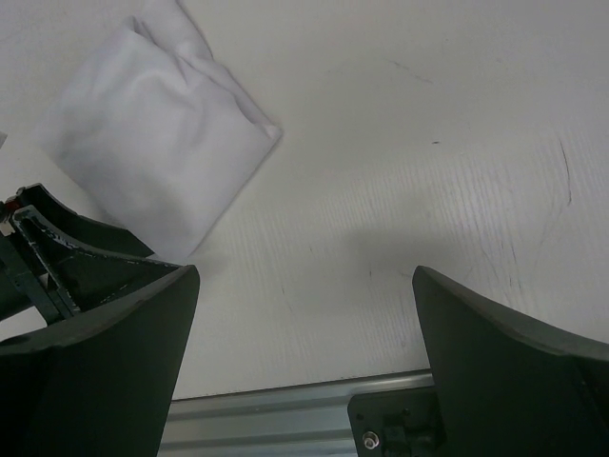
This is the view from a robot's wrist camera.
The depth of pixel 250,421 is 0.36 m.
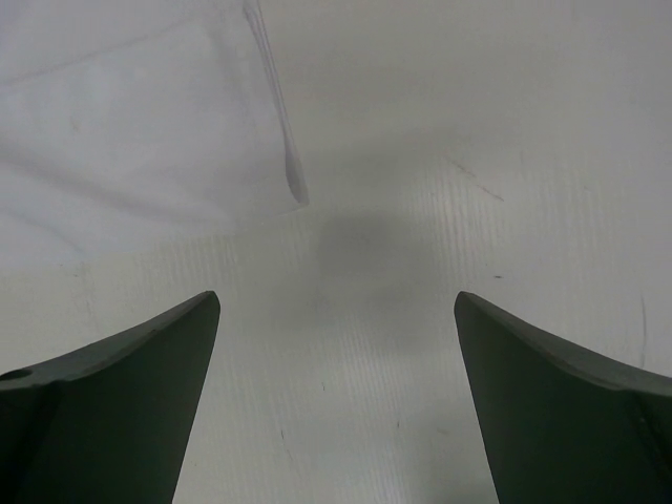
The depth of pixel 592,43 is 0.24 m.
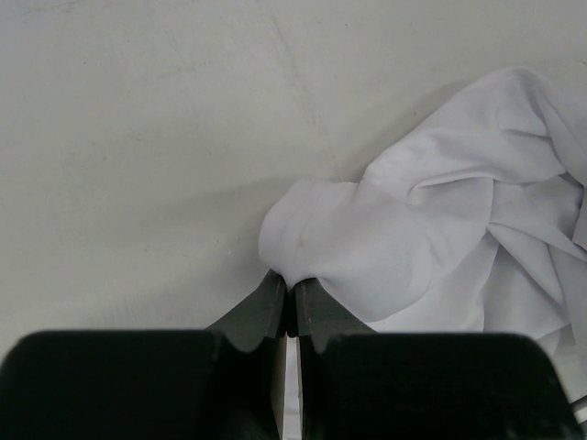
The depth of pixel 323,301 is 0.10 m.
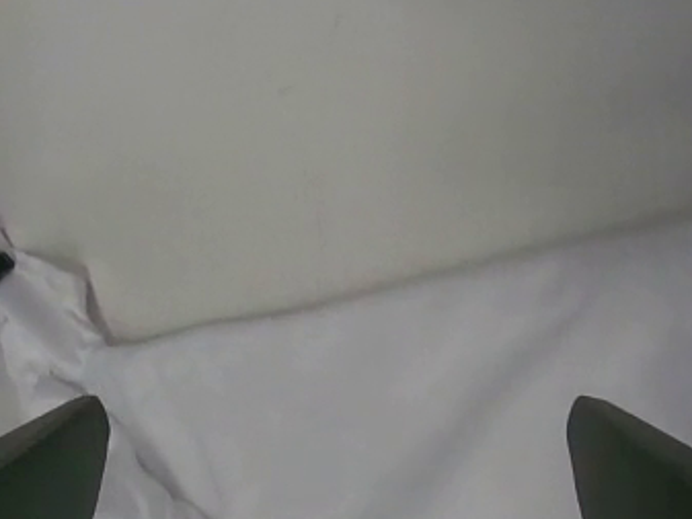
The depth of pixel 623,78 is 0.22 m.
